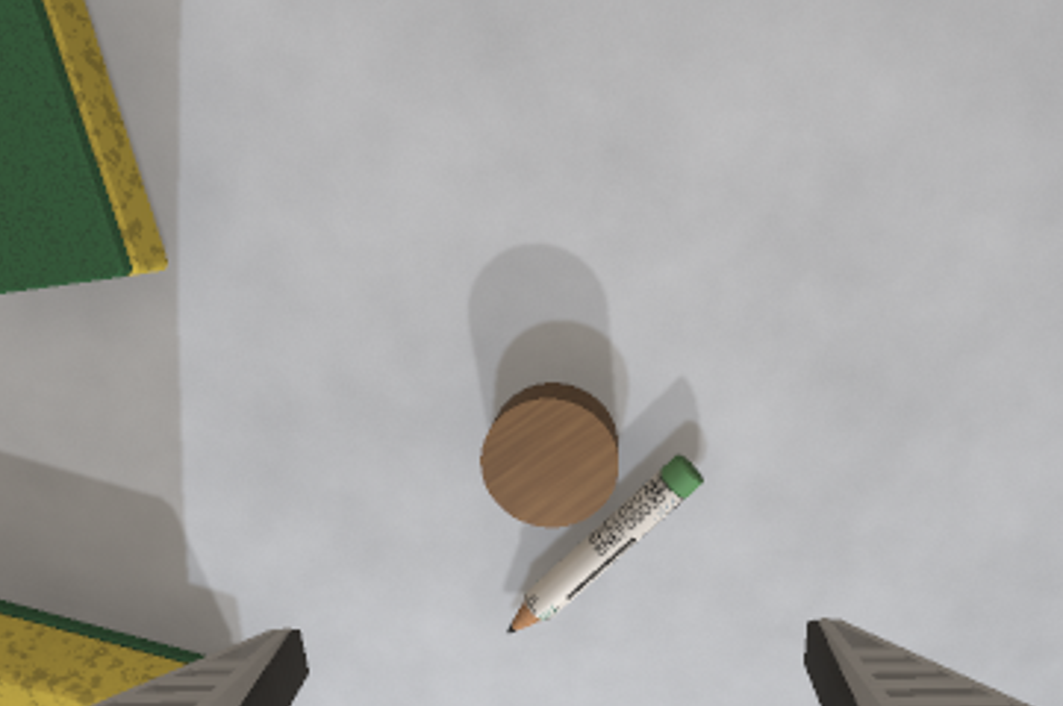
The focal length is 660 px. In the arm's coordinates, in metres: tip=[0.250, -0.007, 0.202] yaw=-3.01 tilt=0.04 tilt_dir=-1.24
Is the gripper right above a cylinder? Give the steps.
Cylinder: pixel (552, 454)
Where the gripper would land: (582, 420)
Error right in the picture ≈ -0.011 m
Error up in the picture ≈ -0.012 m
Picture right, in the arm's axes = (cos(yaw), sin(yaw)) = (cos(-3.01), sin(-3.01)) = (-0.991, -0.131)
Picture up, in the arm's axes = (-sin(yaw), cos(yaw)) = (0.131, -0.991)
Move = error right · picture right + error up · picture up = -0.011 · (-0.991, -0.131) + (-0.012) · (0.131, -0.991) = (0.009, 0.013) m
Goal = tip + move = (0.250, -0.007) + (0.009, 0.013) = (0.259, 0.006) m
Distance to move = √(0.009² + 0.013²) = 0.016 m
Lined up (within 0.02 m)? 0.016 < 0.02, so yes
